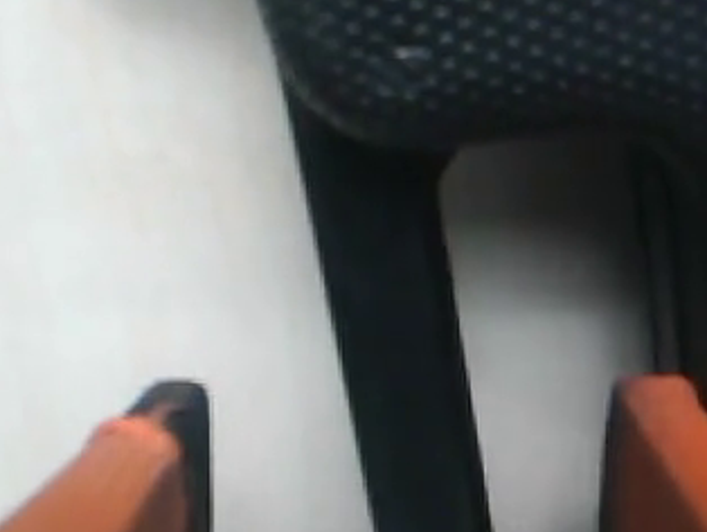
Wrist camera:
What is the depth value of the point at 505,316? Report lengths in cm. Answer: About 15 centimeters
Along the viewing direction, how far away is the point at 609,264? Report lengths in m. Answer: About 0.15 meters
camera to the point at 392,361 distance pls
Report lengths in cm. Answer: About 12 centimeters
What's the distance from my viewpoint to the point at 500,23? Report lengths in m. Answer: About 0.08 meters
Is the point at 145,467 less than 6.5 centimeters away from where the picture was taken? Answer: No
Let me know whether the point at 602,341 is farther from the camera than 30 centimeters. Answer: No
